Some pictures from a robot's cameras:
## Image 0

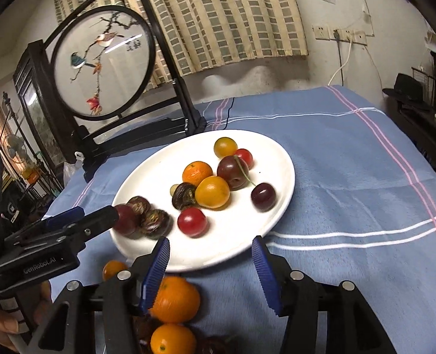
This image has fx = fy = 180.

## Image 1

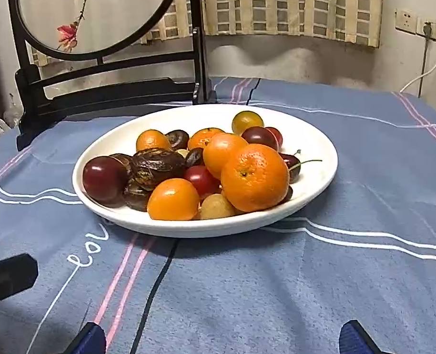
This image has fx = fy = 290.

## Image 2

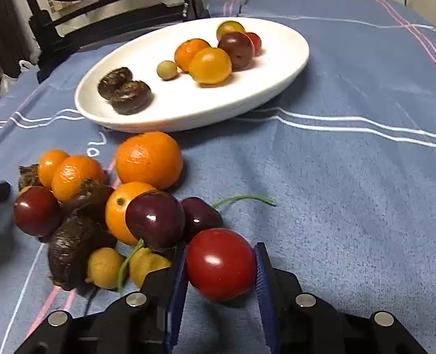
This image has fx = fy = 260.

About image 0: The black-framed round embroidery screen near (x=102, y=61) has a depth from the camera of 11.7in.
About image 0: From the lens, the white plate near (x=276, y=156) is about 9.4in away.
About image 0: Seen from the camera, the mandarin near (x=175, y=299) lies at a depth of 4.6in.
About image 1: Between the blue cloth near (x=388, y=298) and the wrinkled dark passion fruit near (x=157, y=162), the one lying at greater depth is the wrinkled dark passion fruit.
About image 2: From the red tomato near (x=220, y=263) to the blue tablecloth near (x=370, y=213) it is 3.9in.
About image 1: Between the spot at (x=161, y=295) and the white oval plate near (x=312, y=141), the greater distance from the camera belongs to the white oval plate near (x=312, y=141).
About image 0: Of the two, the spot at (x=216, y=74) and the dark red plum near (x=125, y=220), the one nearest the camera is the dark red plum near (x=125, y=220).
